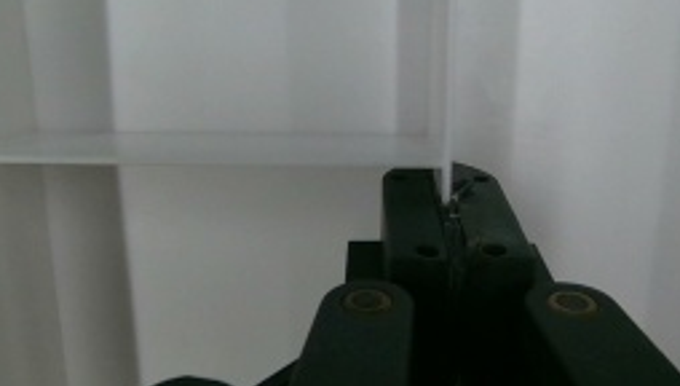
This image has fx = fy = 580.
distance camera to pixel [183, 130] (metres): 0.164
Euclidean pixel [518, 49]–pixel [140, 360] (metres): 0.141
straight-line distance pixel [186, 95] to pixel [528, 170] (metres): 0.095
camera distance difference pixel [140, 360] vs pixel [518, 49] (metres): 0.034
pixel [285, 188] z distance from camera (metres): 0.162
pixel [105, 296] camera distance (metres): 0.176
